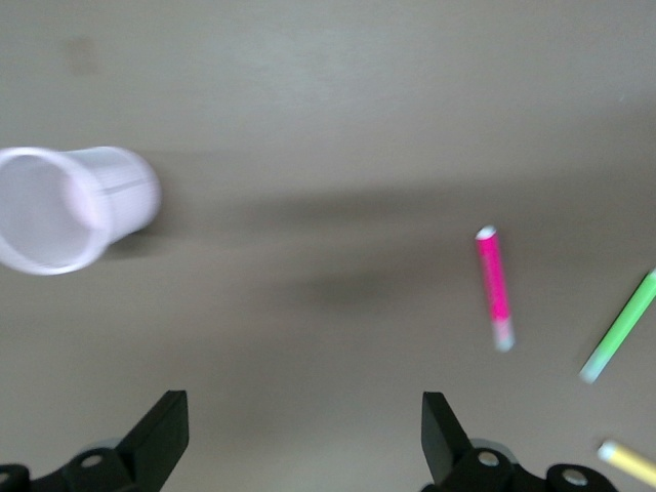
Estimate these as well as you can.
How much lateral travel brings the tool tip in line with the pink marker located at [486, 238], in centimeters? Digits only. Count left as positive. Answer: -15.8
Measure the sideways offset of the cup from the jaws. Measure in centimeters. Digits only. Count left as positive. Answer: 21.4
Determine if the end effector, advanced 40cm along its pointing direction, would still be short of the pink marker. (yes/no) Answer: no
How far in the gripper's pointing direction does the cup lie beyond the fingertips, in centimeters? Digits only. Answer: 18.0
